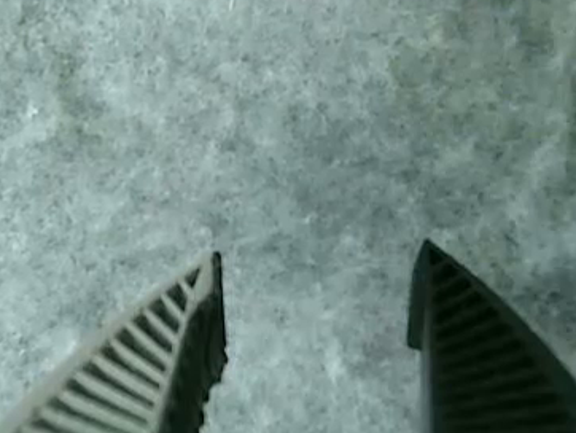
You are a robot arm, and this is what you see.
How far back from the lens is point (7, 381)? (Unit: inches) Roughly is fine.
7 in
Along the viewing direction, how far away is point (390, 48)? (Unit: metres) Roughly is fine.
0.13 m
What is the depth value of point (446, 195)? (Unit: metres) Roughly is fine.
0.13 m
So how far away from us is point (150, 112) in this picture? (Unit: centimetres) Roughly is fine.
15 cm
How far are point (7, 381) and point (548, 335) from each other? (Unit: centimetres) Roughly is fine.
12 cm
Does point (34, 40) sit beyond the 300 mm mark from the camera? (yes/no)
no
